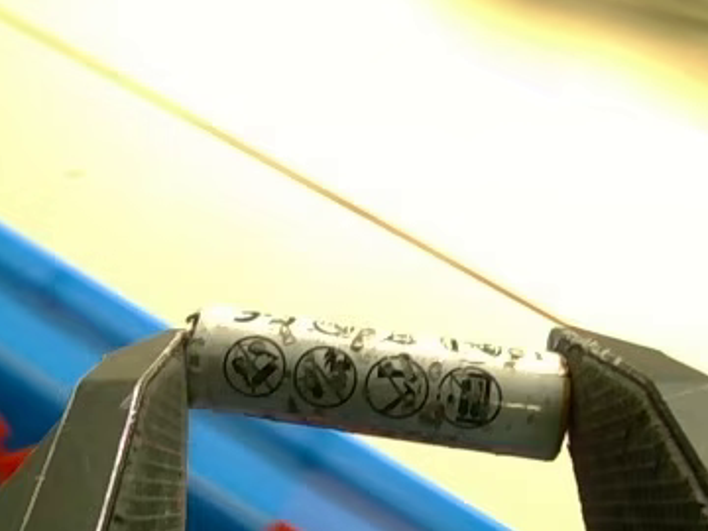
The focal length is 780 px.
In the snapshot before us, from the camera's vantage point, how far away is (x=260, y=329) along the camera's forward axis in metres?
0.098

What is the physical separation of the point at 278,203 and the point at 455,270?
66 mm

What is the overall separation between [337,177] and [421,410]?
19.6cm

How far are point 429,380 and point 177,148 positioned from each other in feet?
0.677

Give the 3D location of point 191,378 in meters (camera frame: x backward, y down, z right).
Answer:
(-0.098, 0.014, -0.021)

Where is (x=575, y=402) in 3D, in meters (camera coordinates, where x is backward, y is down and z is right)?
(-0.097, 0.017, 0.027)

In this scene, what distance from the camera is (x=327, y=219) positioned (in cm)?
27.6

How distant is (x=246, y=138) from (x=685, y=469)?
0.237 metres

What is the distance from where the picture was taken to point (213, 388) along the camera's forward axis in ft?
0.321

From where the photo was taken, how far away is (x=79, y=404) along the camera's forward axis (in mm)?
75

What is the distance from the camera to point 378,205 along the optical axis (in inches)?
11.10

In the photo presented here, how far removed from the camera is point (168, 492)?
81 millimetres

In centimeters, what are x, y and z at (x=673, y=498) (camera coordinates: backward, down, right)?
(-7.0, 2.1, 2.8)

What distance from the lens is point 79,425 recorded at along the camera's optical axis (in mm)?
72

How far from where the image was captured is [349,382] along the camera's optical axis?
0.096 m

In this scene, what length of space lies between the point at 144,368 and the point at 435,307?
0.606 ft

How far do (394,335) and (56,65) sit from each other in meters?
0.242

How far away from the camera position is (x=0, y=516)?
63mm
